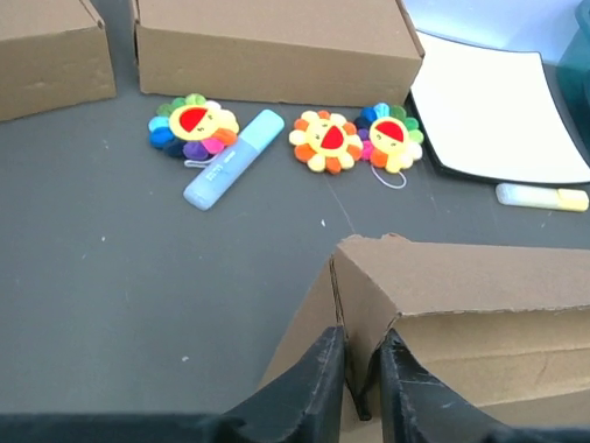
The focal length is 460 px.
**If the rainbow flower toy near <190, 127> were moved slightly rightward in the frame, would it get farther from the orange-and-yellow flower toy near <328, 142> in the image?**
no

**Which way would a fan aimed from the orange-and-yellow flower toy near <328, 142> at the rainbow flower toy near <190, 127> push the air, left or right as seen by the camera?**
left

